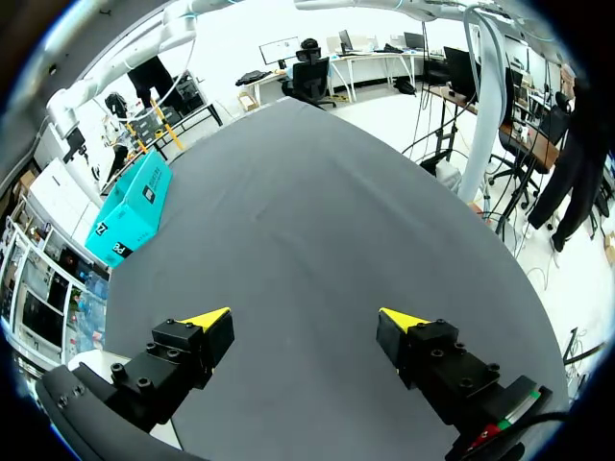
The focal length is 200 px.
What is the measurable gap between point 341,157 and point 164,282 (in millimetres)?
506

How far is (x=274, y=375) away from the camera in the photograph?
0.226 m

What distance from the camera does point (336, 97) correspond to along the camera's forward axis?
2699 millimetres

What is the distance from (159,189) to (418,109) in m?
3.026

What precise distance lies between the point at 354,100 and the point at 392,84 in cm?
141.2

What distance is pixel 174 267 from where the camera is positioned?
1.283ft

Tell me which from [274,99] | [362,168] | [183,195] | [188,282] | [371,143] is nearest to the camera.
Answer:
[188,282]

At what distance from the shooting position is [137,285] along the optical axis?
1.288 feet

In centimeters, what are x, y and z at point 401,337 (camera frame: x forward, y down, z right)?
(7.8, 4.7, 4.4)

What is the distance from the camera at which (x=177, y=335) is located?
0.061m

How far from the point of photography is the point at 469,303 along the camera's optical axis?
0.678 ft

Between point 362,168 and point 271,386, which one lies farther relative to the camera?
point 362,168

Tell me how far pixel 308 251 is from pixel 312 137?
0.384 metres

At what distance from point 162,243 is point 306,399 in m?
0.504

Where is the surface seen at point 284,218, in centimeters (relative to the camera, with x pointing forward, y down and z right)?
(38.4, -3.2, -4.0)

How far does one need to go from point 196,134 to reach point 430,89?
3277 millimetres

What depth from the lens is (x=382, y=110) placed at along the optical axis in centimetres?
217.2

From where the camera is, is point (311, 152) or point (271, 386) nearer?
point (271, 386)

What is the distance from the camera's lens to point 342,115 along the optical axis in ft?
7.452

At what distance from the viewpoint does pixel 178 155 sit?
87.5 cm

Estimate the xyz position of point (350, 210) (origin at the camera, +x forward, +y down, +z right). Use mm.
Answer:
(355, -44, 79)

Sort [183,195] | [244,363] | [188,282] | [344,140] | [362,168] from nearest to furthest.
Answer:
[244,363]
[188,282]
[362,168]
[344,140]
[183,195]
